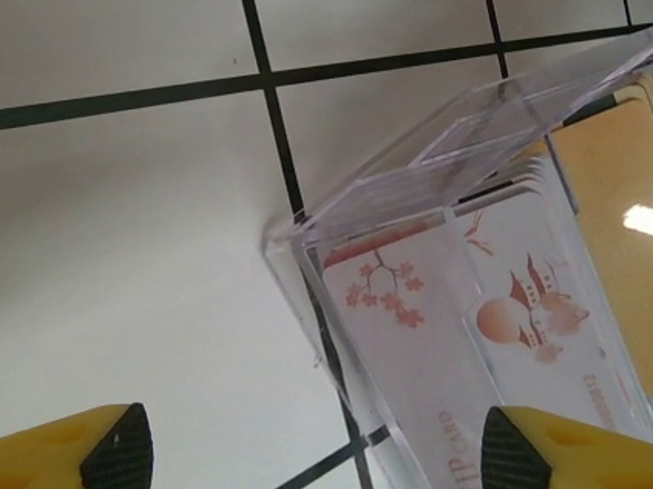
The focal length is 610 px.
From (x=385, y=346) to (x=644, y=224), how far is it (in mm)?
73

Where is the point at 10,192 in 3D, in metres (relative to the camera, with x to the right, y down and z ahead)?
(-0.063, -0.010, 0.118)

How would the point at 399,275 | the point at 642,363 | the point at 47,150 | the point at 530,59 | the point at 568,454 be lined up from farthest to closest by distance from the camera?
the point at 530,59 > the point at 642,363 > the point at 399,275 > the point at 47,150 > the point at 568,454

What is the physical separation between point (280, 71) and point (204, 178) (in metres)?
0.037

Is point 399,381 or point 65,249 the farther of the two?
point 399,381

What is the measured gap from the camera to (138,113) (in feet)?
0.439

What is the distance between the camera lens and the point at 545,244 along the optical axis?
5.59 inches

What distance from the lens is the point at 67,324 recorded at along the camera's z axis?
12.4 cm

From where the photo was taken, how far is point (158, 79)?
0.449ft

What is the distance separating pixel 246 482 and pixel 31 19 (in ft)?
0.375

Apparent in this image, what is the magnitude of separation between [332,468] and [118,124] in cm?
10.3

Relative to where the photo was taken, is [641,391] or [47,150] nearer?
[47,150]

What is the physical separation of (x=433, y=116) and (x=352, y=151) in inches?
1.43

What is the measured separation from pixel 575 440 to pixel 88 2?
0.404 feet

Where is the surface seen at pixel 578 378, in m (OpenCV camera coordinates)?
(0.061, 0.033, 0.152)

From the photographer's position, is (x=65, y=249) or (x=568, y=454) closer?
(x=568, y=454)

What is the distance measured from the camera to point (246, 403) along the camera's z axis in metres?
0.149

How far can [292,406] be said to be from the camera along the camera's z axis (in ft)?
0.515

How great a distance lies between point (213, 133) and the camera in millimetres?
145

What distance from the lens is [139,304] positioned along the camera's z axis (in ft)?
0.437

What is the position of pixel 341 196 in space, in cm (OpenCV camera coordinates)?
(0.4, -1.3, 16.2)

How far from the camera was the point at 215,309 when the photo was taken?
0.474 ft

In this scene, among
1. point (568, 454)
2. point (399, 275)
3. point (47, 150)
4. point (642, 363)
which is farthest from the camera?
point (642, 363)
